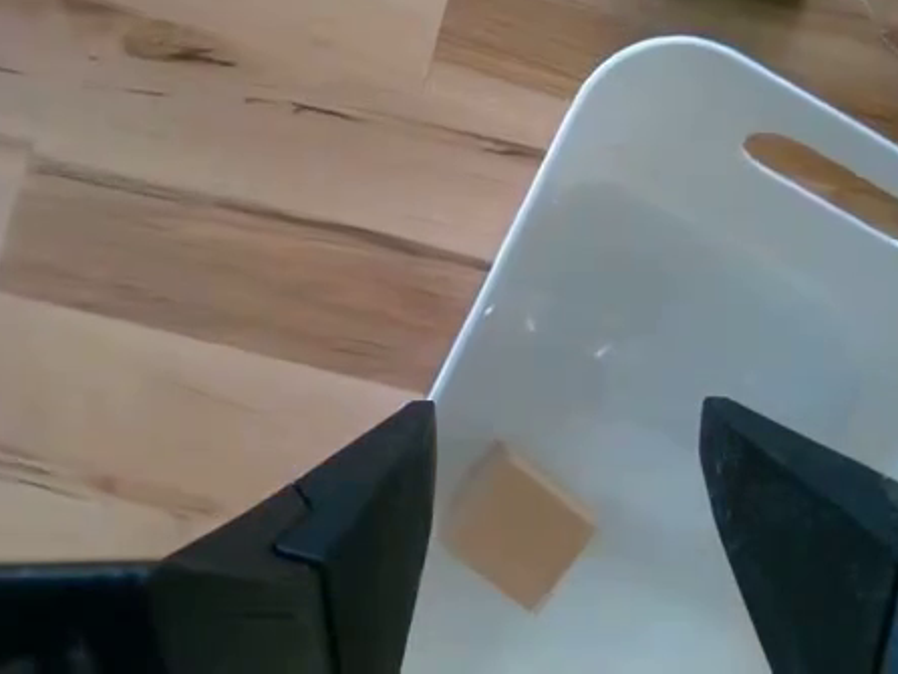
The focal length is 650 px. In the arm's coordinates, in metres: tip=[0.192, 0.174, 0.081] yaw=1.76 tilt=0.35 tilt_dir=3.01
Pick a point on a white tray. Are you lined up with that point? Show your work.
White tray: at (824, 353)
Going straight down, the gripper lands at: (513, 365)
Offset right in the image ≈ 0.105 m
Offset up in the image ≈ 0.002 m
Image right, in the arm's axes = (cos(yaw), sin(yaw)) = (cos(1.76), sin(1.76)) = (-0.188, 0.982)
Image up, in the arm's axes = (-sin(yaw), cos(yaw)) = (-0.982, -0.188)
Move = offset right · image right + offset up · image up = 0.105 · (-0.188, 0.982) + 0.002 · (-0.982, -0.188) = (-0.022, 0.103) m
New position = tip + move = (0.192, 0.174) + (-0.022, 0.103) = (0.170, 0.277) m
Length of the move = √((-0.022)² + 0.103²) = 0.105 m
Lined up (within 0.02 m)? 0.105 ≥ 0.02, so no
